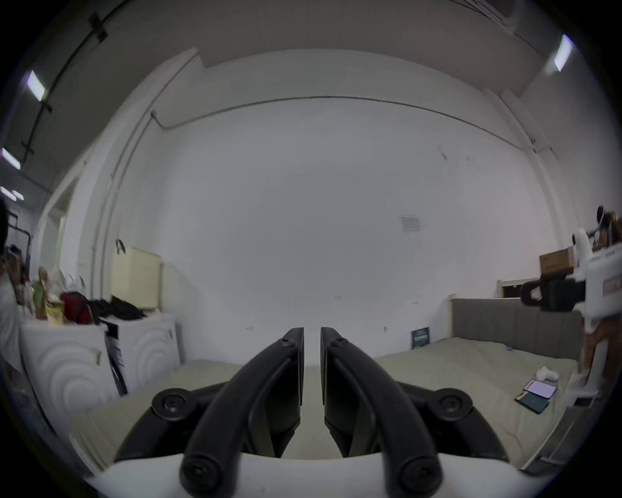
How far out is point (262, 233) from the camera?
1.352 metres

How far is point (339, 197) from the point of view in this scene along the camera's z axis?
55.86 inches

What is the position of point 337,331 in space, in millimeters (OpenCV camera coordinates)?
(185, 573, 1203)

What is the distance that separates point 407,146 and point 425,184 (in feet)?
1.539

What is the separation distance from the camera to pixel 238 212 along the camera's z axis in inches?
54.71

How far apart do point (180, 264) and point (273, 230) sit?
0.870m

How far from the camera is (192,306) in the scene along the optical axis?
1.229 meters

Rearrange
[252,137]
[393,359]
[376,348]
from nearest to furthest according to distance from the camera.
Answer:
[393,359], [376,348], [252,137]

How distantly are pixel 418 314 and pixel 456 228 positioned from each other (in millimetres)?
891

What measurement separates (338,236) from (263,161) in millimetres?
939

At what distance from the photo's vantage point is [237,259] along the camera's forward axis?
1309mm

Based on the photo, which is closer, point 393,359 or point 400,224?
point 393,359

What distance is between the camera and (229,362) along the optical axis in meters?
1.135

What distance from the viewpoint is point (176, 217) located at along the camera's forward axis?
1.389m

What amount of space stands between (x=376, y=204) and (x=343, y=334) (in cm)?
102.6

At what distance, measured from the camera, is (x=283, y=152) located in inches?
59.72

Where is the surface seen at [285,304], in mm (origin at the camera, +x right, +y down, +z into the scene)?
(-182, 386, 1244)

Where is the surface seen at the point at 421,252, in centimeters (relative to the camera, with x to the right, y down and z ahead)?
(89.2, 1.9, 132.6)

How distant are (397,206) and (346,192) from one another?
44.5 cm

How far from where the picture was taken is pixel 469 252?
1315 millimetres

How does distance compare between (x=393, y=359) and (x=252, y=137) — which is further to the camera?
(x=252, y=137)

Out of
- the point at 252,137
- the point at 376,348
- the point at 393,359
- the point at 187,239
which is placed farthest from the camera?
the point at 252,137

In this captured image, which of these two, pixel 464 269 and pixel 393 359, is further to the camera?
pixel 464 269
